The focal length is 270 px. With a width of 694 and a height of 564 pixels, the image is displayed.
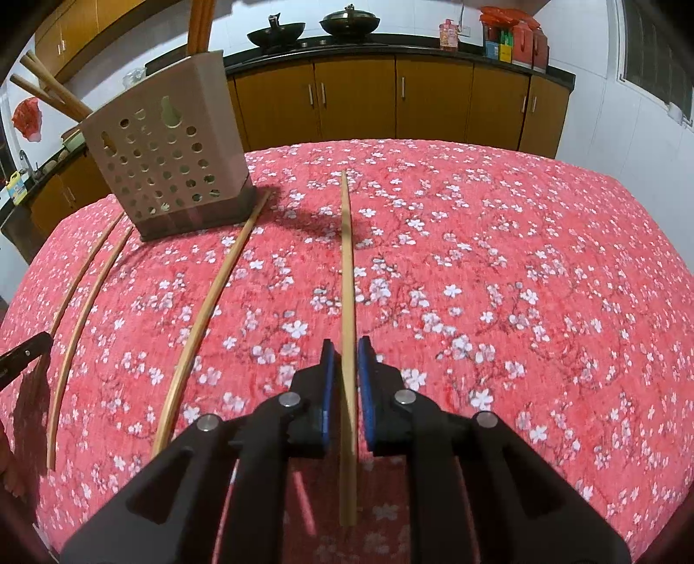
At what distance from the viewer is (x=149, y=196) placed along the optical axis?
0.177 m

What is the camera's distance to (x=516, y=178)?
24.7cm

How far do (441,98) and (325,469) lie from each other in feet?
4.841

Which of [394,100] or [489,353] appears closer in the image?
[489,353]

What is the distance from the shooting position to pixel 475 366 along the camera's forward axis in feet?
0.391

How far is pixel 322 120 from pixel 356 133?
18.5 cm

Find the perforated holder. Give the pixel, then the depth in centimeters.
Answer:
(169, 174), 16.6 centimeters

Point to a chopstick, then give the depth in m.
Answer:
[347, 278], 0.161 m

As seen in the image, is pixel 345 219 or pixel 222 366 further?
pixel 345 219

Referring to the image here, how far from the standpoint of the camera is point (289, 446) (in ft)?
0.209

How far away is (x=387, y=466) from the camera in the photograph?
0.308 ft

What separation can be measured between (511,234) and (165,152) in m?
0.279

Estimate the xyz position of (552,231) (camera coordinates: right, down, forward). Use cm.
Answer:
(18.8, -4.7, 18.6)

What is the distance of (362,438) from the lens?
103 mm

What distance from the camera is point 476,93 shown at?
3.289 feet

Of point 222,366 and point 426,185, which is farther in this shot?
point 426,185

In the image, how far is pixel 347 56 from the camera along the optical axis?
880 mm

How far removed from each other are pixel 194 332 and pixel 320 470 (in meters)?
0.104

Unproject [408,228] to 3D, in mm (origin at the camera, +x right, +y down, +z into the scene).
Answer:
(46, -40, 191)

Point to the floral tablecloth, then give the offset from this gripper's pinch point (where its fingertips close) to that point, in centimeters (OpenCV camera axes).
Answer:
[499, 260], offset (10.7, -5.2, 3.6)
